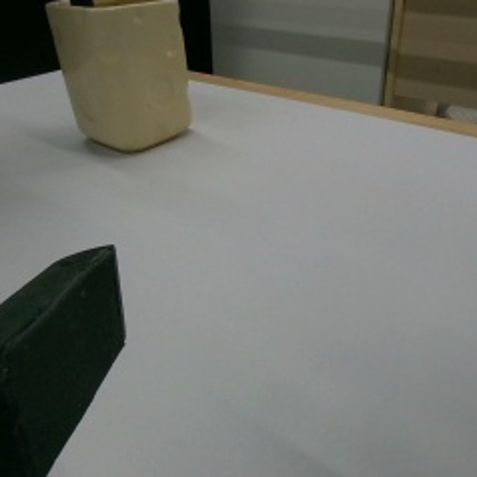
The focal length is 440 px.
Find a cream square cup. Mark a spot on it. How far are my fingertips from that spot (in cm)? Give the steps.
Where the fingertips would meet: pixel (311, 269), depth ≈ 11.2 cm
Cream square cup: pixel (117, 39), depth ≈ 31.0 cm
Forward = object depth - fingertip depth = 31.0 - 11.2 = 19.8 cm
Right of the fingertips ≈ -12.3 cm
Down from the fingertips ≈ -15.0 cm
Straight-line distance = sqrt(forward^2 + right^2 + down^2) = sqrt(19.8^2 + (-12.3)^2 + (-15.0)^2) = 27.7 cm
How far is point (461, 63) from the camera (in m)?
1.327
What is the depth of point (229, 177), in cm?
32.5
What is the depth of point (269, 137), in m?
0.390
